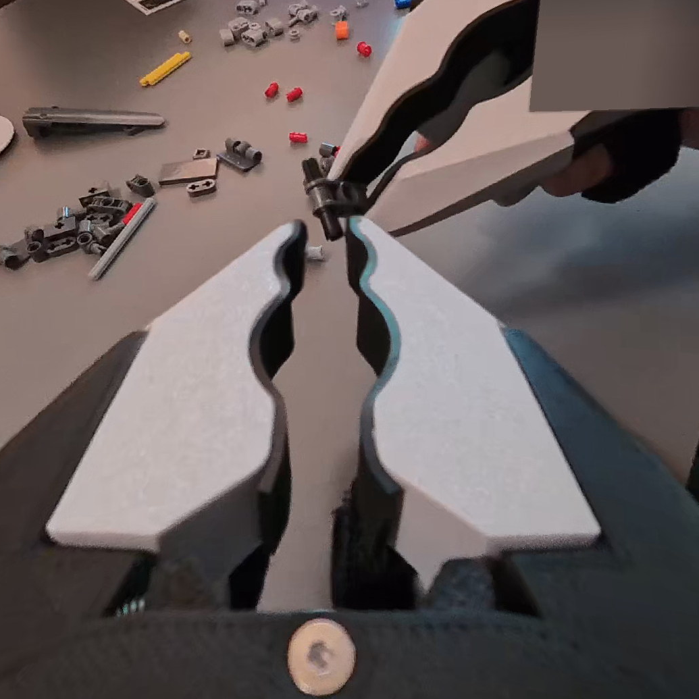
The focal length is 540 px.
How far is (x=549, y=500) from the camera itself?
71mm

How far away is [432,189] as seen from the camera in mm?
143

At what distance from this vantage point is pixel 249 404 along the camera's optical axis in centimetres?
8.1

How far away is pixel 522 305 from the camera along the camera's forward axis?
0.766 feet

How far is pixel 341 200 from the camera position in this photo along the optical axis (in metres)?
0.145

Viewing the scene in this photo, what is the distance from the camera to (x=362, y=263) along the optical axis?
118 mm

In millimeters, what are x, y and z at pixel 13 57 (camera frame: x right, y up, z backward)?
(-259, 227, -381)

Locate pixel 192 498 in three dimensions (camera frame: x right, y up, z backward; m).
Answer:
(-0.019, -0.017, -0.069)

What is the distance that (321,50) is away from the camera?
1.161ft

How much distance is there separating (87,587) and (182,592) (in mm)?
10

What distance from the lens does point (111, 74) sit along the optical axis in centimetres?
35.6

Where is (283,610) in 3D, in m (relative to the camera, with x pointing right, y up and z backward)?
(-0.021, -0.078, -0.180)

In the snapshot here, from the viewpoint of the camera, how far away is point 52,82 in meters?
0.357
